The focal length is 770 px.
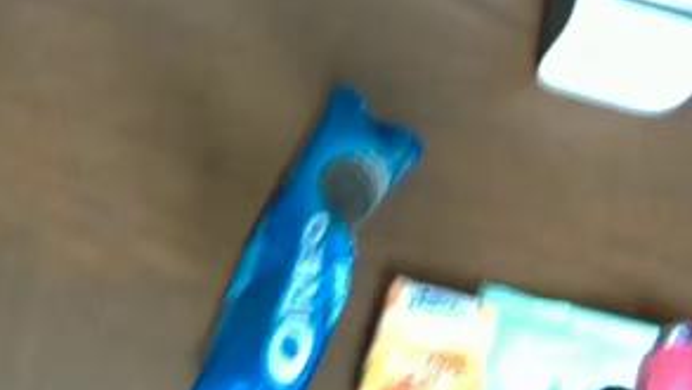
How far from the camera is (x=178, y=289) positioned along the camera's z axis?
394mm

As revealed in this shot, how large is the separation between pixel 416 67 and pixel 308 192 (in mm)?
123

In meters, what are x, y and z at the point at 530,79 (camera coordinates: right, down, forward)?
(0.109, -0.071, 0.491)

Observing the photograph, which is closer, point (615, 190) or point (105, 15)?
point (105, 15)

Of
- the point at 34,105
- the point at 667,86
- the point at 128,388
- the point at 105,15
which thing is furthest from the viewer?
the point at 667,86

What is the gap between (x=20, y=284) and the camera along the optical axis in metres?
0.373

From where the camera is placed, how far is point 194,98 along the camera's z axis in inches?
16.93

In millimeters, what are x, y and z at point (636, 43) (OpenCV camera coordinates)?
(154, -83, 444)

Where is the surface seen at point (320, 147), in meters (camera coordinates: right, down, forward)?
(-0.015, -0.025, 0.410)

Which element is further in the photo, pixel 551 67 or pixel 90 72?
pixel 551 67

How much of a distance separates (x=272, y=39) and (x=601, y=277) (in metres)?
0.229

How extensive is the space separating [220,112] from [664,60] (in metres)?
0.245

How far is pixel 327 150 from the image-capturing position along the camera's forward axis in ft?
1.344

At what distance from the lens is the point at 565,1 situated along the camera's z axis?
1.524 feet

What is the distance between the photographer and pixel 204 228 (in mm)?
408

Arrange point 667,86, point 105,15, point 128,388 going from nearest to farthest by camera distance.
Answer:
1. point 128,388
2. point 105,15
3. point 667,86

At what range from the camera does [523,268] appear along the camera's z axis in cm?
44.8

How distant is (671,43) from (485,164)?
11.6cm

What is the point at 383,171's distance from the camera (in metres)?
0.414

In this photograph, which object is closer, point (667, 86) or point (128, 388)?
point (128, 388)

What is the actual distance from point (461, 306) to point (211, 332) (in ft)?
0.410

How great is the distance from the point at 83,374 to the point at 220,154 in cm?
13.8

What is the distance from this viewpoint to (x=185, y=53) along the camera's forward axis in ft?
1.437
